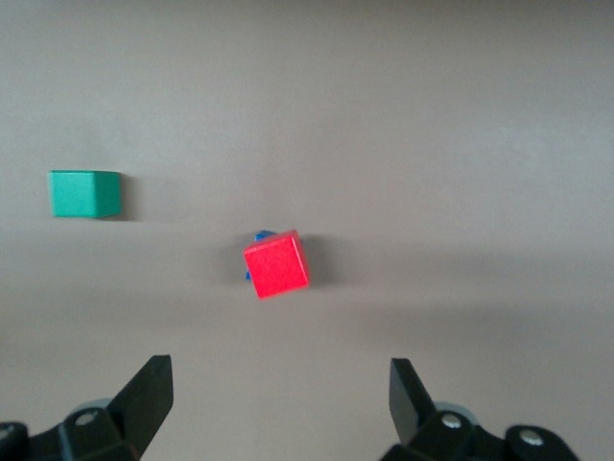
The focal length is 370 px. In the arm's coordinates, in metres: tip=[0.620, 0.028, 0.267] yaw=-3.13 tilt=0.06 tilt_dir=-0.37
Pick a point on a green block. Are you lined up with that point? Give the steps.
Green block: at (80, 192)
Going straight down, the gripper lands at: (306, 277)
Offset right in the image ≈ -0.240 m
Offset up in the image ≈ 0.084 m
Image right, in the arm's axes = (cos(yaw), sin(yaw)) = (cos(-3.13), sin(-3.13)) = (-1.000, -0.012)
Image up, in the arm's axes = (-sin(yaw), cos(yaw)) = (0.012, -1.000)
Move = offset right × image right + offset up × image up = -0.240 × (-1.000, -0.012) + 0.084 × (0.012, -1.000) = (0.241, -0.081) m
Target = tip + move = (0.620, 0.028) + (0.241, -0.081) = (0.861, -0.053) m
Distance to move = √(0.241² + (-0.081)²) = 0.254 m
Lined up (within 0.02 m)? 0.254 ≥ 0.02, so no
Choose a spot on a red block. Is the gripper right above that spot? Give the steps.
Red block: at (275, 259)
Going straight down, the gripper lands at: (306, 277)
Offset right in the image ≈ -0.028 m
Offset up in the image ≈ 0.017 m
Image right, in the arm's axes = (cos(yaw), sin(yaw)) = (cos(-3.13), sin(-3.13)) = (-1.000, -0.012)
Image up, in the arm's axes = (-sin(yaw), cos(yaw)) = (0.012, -1.000)
Move = offset right × image right + offset up × image up = -0.028 × (-1.000, -0.012) + 0.017 × (0.012, -1.000) = (0.028, -0.017) m
Target = tip + move = (0.620, 0.028) + (0.028, -0.017) = (0.648, 0.011) m
Distance to move = √(0.028² + (-0.017)²) = 0.033 m
Lined up (within 0.02 m)? 0.033 ≥ 0.02, so no
